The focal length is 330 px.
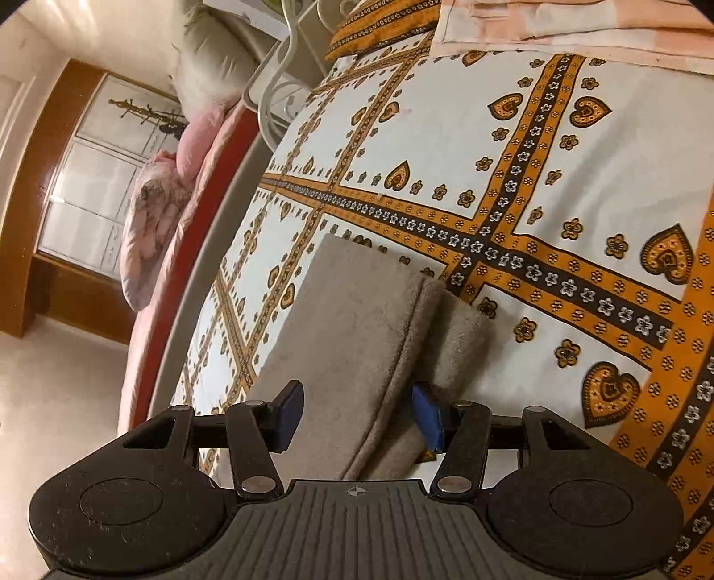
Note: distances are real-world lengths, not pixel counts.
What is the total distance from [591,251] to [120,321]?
4.806 m

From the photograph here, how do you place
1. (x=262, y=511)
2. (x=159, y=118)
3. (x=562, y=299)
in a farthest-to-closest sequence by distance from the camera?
(x=159, y=118), (x=562, y=299), (x=262, y=511)

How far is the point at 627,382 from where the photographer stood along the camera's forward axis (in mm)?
95

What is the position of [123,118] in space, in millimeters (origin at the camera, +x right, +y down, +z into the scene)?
(-2540, -2067, 2488)

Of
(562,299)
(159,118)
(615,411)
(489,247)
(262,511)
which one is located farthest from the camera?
(159,118)

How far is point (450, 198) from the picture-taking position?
195 mm

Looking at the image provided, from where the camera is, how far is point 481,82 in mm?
201

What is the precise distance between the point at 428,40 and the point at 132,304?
141.7 centimetres

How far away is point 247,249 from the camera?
487 mm

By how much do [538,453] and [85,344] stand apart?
505.0 cm

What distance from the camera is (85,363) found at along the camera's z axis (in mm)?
3128

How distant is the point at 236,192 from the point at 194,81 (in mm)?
689

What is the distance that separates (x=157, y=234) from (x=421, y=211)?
1291 millimetres

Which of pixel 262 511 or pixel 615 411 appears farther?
pixel 615 411

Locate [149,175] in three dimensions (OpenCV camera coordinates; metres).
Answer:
(-0.893, -0.572, 1.140)

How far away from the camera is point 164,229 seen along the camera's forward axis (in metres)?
1.146

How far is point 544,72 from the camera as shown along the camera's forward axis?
156 mm

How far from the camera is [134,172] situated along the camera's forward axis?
112.05 inches

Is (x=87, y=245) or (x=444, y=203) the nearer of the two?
(x=444, y=203)

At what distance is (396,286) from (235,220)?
1046 mm

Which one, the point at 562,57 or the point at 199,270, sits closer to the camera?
the point at 562,57

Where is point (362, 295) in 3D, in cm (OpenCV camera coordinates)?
(0.2, -0.7, 17.6)

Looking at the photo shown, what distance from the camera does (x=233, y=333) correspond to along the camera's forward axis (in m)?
0.422
